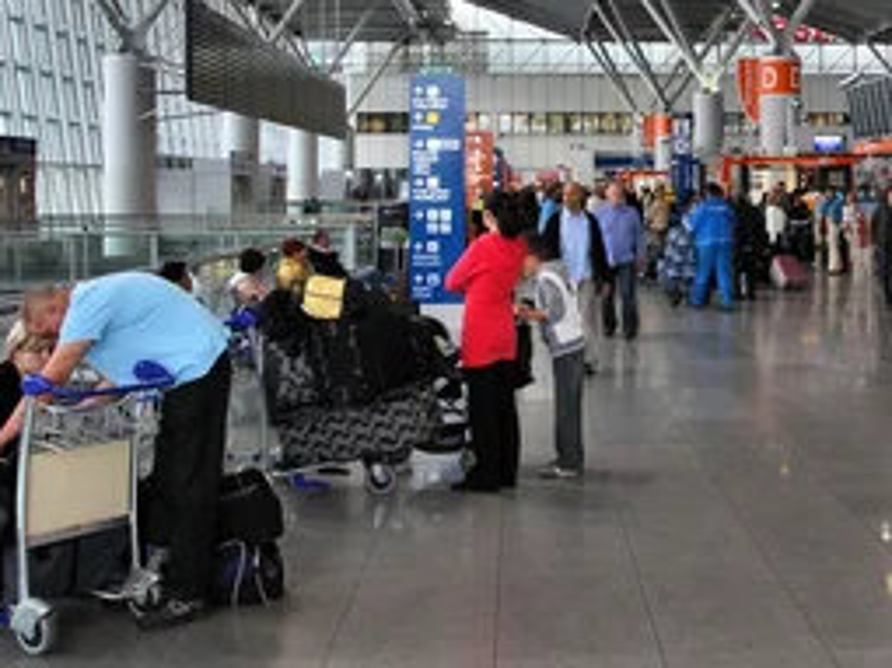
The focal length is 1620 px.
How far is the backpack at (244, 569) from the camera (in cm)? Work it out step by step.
Endpoints: (214, 572), (284, 572)
True span ~ 26.1 cm
Apparent span = 284 - 214 = 70 px
Depth = focal length * true span / apparent span = 1620 * 26.1 / 70 = 604.0 cm
